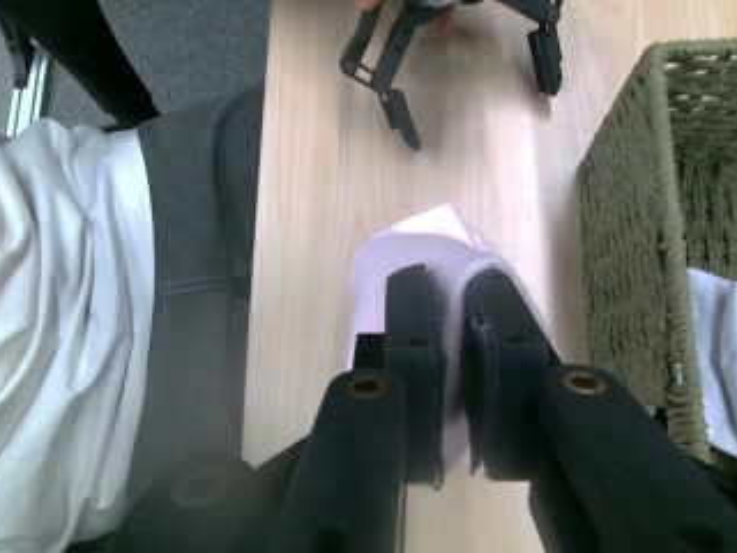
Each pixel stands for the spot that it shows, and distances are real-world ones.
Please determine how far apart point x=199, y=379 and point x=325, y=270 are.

15.4 cm

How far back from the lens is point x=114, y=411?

38.9 cm

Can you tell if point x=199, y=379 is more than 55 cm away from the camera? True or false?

false

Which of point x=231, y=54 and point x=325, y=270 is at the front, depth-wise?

point x=325, y=270

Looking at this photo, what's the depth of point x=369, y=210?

33.1 cm

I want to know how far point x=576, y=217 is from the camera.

30.5 cm

